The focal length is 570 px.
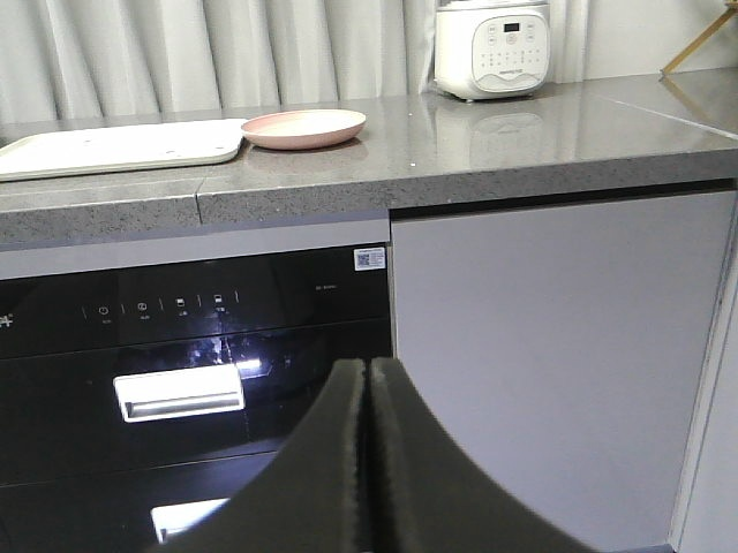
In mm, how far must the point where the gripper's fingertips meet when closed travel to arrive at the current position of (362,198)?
577

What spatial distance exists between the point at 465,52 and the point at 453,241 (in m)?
0.48

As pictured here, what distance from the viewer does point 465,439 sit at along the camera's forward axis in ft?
2.88

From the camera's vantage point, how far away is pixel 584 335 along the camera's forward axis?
0.82 meters

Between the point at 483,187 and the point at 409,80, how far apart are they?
2.116 feet

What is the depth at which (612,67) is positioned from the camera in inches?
50.86

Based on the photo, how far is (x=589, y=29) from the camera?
4.138 feet

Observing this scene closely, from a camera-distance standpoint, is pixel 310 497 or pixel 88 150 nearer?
pixel 310 497

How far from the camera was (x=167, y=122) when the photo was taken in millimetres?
1121

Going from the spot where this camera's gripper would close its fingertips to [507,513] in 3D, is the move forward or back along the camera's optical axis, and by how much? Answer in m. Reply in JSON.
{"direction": "back", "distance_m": 0.054}

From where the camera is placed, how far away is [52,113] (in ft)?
4.04

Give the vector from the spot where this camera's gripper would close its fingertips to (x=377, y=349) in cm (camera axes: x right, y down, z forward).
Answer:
(1.4, 9.1, 64.4)

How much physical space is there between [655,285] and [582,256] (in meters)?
0.12

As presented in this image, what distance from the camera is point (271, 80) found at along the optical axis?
4.059ft

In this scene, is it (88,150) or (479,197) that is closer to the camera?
(479,197)

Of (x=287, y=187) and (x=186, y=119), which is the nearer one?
(x=287, y=187)

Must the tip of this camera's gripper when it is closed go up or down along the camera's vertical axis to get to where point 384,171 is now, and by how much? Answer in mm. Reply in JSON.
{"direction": "up", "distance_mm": 142}

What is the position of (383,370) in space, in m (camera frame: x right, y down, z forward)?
(0.003, 0.022, 0.112)

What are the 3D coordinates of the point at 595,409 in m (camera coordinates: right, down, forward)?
(0.349, 0.229, 0.877)

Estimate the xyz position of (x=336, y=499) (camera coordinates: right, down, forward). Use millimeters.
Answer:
(-4, 29, 69)

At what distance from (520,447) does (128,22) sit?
1091 mm

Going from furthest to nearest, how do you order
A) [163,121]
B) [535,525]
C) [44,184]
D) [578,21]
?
[578,21] > [163,121] > [44,184] > [535,525]

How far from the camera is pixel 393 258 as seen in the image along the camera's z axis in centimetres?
76.2

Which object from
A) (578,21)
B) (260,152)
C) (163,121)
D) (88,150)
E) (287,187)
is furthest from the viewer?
(578,21)

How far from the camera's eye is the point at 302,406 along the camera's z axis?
2.773ft

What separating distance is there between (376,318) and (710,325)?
0.48 m

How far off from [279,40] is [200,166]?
21.91 inches
